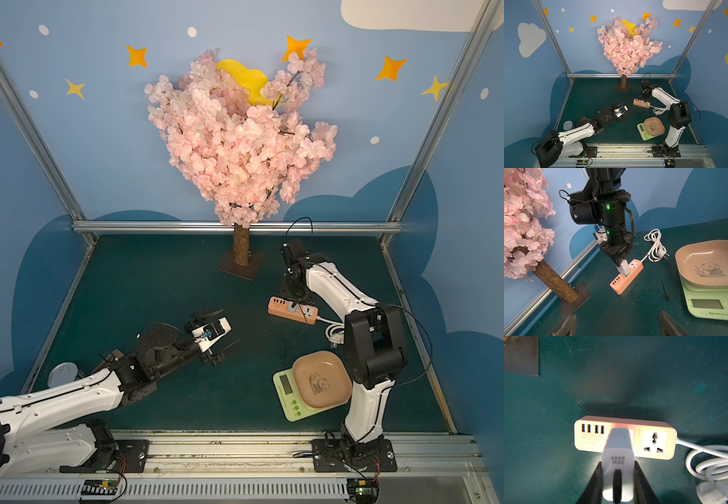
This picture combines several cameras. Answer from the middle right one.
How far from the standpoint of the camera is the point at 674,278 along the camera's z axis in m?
0.302

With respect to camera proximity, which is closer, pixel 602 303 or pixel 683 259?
pixel 683 259

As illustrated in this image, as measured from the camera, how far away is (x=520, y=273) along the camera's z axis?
0.882 ft

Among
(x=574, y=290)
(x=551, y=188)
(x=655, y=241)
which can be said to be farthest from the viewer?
(x=551, y=188)

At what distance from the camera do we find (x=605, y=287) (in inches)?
15.41

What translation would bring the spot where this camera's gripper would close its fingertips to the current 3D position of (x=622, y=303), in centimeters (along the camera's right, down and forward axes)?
(2.2, 10.8, 22.1)

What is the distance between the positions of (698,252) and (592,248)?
21.72 inches

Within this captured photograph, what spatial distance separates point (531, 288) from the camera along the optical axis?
1.396ft

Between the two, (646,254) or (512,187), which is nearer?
(512,187)

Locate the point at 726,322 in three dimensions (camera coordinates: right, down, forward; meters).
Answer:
(0.234, 0.139, 0.185)

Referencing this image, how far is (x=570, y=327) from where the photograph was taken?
0.246ft

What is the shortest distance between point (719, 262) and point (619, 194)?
0.307 meters

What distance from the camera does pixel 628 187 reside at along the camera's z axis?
56.9 cm

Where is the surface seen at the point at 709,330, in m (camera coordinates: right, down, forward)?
(0.201, 0.157, 0.187)

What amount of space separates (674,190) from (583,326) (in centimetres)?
66.1

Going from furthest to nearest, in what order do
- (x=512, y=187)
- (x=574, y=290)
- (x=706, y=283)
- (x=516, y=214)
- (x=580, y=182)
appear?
1. (x=580, y=182)
2. (x=574, y=290)
3. (x=512, y=187)
4. (x=516, y=214)
5. (x=706, y=283)

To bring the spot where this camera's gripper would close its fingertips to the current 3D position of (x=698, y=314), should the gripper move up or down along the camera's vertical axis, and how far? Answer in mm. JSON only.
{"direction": "down", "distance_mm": 74}

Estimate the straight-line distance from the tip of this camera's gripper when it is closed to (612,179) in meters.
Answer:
0.190

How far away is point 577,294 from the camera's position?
419 mm

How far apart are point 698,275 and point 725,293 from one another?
57mm

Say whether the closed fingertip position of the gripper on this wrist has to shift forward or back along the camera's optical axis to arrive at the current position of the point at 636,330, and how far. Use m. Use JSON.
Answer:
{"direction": "forward", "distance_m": 0.146}

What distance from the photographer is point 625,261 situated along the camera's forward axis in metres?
0.317

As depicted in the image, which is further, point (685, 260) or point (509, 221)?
point (685, 260)

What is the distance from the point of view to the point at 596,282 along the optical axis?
440 mm

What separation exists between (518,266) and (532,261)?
3.4cm

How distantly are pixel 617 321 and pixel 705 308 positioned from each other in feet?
0.739

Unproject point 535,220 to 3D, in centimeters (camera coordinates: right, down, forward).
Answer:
(-25.2, -9.0, 30.3)
